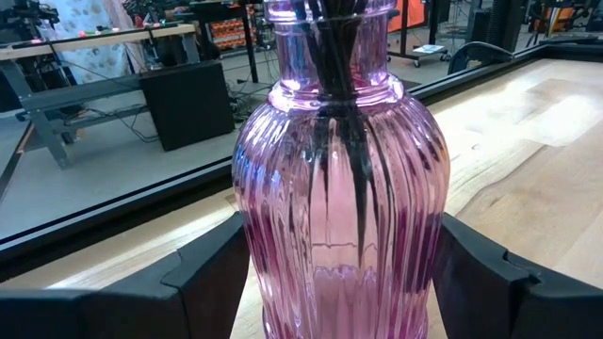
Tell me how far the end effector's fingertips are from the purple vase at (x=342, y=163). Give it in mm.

43 millimetres

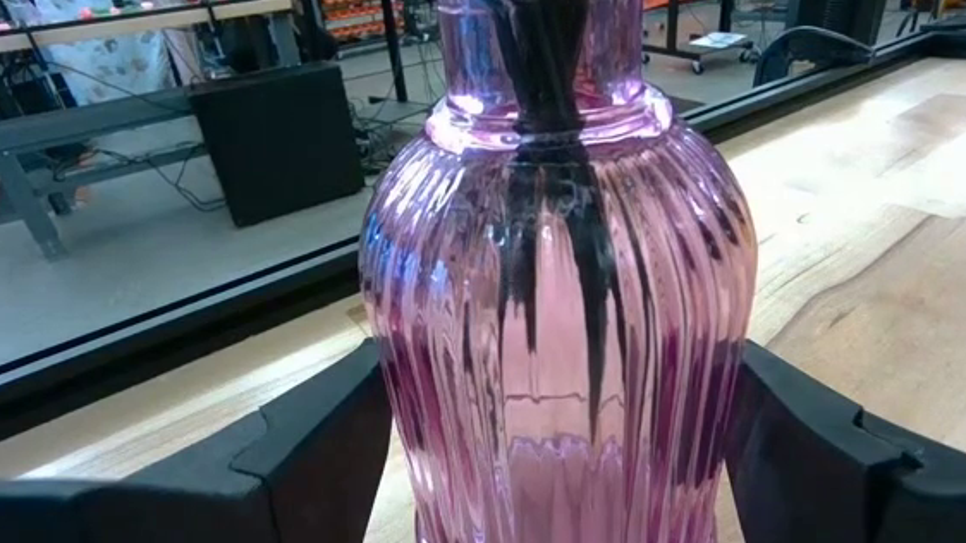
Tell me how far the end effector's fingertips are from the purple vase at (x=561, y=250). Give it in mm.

43 millimetres

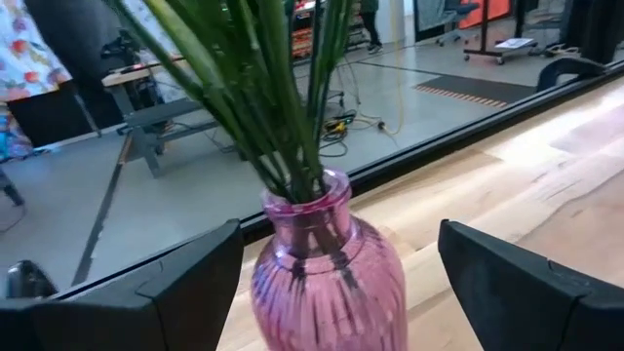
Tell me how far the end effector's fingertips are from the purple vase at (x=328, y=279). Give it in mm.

16 millimetres

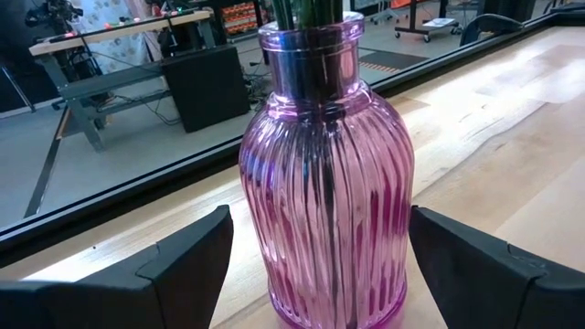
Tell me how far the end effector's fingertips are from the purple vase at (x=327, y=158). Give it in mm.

29 millimetres

